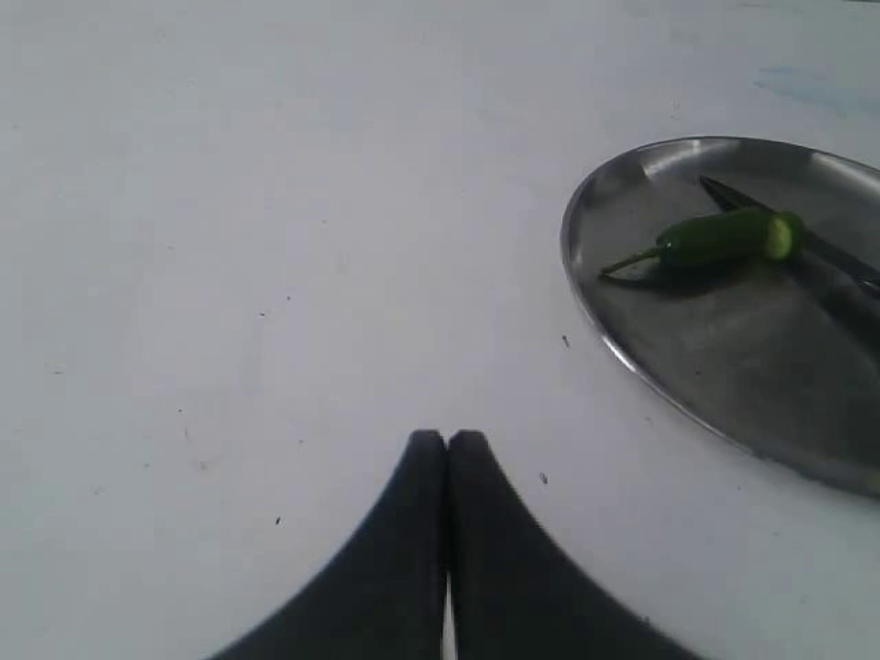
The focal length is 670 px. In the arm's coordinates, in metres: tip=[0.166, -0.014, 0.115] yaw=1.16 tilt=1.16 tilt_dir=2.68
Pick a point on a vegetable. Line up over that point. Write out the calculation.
Vegetable: at (744, 233)
Spot straight below the gripper: below the image
Offset right in the image ≈ 0.172 m
Offset up in the image ≈ 0.219 m
Image right, in the arm's axes = (cos(yaw), sin(yaw)) = (cos(1.16), sin(1.16)) = (0.399, 0.917)
Image up, in the arm's axes = (-sin(yaw), cos(yaw)) = (-0.917, 0.399)
Move = offset right × image right + offset up × image up = 0.172 × (0.399, 0.917) + 0.219 × (-0.917, 0.399) = (-0.132, 0.245) m
Goal = tip + move = (0.166, -0.014) + (-0.132, 0.245) = (0.034, 0.231) m
Length of the move = √((-0.132)² + 0.245²) = 0.278 m
Already lined up (within 0.02 m)? 0.278 ≥ 0.02, so no
